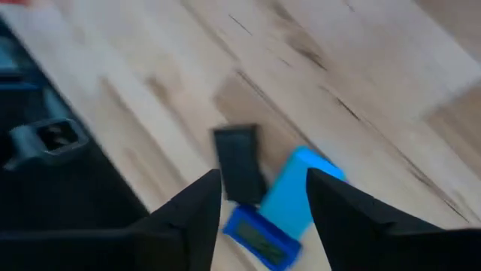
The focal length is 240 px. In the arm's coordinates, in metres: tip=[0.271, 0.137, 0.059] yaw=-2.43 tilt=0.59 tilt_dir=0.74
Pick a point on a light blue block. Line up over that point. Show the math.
Light blue block: at (284, 209)
Spot straight below the gripper: (317, 133)
Error right in the picture ≈ -0.012 m
Error up in the picture ≈ -0.055 m
Picture right, in the arm's axes = (cos(yaw), sin(yaw)) = (cos(-2.43), sin(-2.43)) = (-0.757, -0.653)
Picture up, in the arm's axes = (-sin(yaw), cos(yaw)) = (0.653, -0.757)
Move = error right × picture right + error up × picture up = -0.012 × (-0.757, -0.653) + (-0.055) × (0.653, -0.757) = (-0.027, 0.049) m
Goal = tip + move = (0.271, 0.137) + (-0.027, 0.049) = (0.244, 0.186) m
Length of the move = √((-0.027)² + 0.049²) = 0.056 m
Lined up already (within 0.02 m)? 0.056 ≥ 0.02, so no
